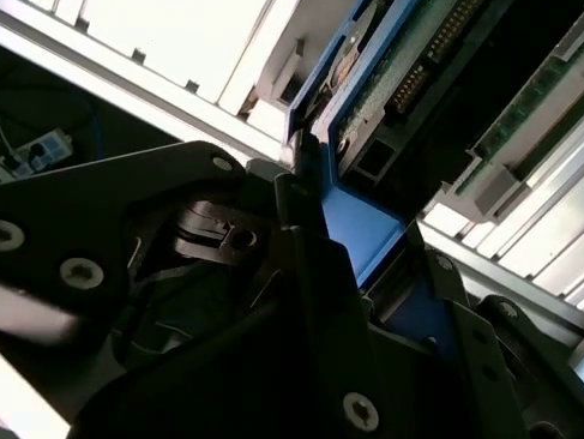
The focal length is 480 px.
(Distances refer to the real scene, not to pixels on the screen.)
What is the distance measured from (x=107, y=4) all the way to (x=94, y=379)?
0.977 feet

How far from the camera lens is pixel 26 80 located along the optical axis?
115.7cm

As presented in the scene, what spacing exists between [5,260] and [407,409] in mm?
65

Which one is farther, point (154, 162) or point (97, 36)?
point (97, 36)

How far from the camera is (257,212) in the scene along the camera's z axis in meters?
0.112

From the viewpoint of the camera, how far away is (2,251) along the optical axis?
0.067 m

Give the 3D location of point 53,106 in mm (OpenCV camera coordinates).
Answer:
(-598, -284, 1188)

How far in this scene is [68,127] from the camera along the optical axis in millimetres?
1216

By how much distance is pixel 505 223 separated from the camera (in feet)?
1.238

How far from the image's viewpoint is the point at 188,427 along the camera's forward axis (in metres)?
0.061

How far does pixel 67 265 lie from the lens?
2.74 inches

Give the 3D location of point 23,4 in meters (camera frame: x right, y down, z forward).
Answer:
(-0.171, -0.137, 0.300)

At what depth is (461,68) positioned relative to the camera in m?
0.113

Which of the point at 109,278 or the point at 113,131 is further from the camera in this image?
the point at 113,131

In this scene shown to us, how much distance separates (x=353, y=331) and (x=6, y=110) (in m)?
1.364

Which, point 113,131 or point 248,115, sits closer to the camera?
point 248,115

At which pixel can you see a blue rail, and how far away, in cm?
(354, 226), 12.8 cm

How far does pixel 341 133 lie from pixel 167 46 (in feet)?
0.698
